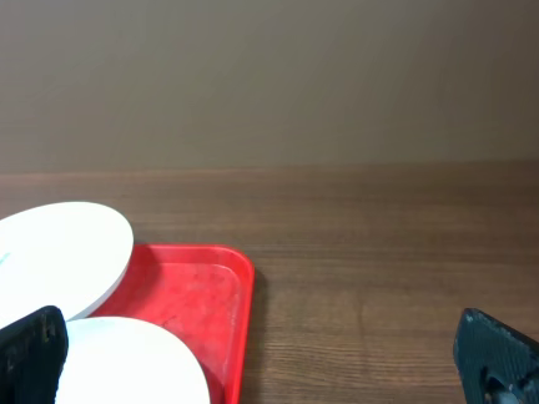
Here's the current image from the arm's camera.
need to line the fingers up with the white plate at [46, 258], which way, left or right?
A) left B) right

A

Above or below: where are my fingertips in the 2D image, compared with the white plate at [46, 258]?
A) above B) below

B

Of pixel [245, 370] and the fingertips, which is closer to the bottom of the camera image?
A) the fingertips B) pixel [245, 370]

B

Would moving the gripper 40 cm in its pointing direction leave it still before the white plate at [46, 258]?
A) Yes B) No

B

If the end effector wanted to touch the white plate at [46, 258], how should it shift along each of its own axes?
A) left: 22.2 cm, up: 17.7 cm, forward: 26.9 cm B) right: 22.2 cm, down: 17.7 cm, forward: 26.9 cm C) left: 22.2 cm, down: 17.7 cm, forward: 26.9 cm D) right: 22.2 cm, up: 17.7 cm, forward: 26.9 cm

C

